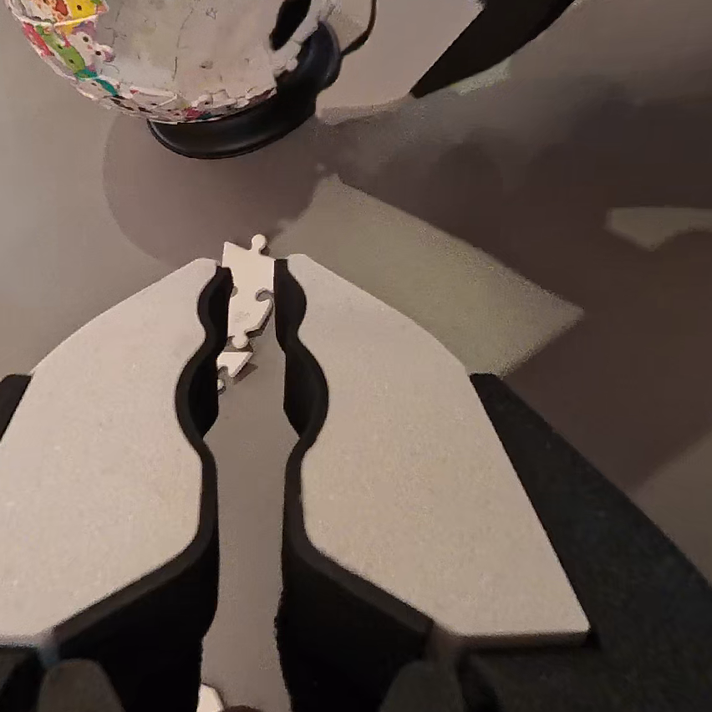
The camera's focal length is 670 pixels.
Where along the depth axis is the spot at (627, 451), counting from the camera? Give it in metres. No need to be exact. Approximately 0.20 metres.
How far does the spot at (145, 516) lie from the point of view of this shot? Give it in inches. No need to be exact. Approximately 3 inches.
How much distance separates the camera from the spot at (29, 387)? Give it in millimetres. Approximately 87 millimetres.
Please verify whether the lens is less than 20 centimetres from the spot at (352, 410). Yes.
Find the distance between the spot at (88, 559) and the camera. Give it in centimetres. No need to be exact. Approximately 7 centimetres.
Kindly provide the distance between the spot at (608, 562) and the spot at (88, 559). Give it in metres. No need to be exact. Approximately 0.05 metres.
